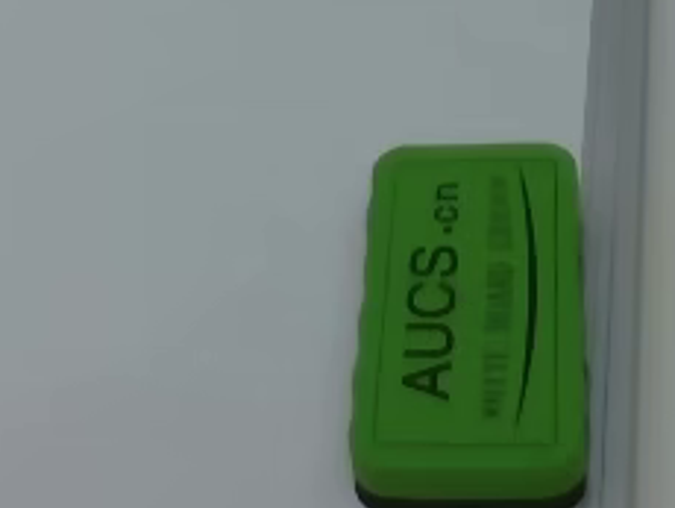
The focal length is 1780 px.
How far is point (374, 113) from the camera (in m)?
0.553
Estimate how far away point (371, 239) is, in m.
0.489
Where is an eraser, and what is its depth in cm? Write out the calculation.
Location: (476, 330)
Edge pixels: (359, 330), (585, 330)
Span in pixels = 585 - 359 = 226 px
True span ~ 5.9 cm
Depth = focal length * true span / span in pixels = 1780 * 5.9 / 226 = 46.5 cm
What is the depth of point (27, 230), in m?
0.526
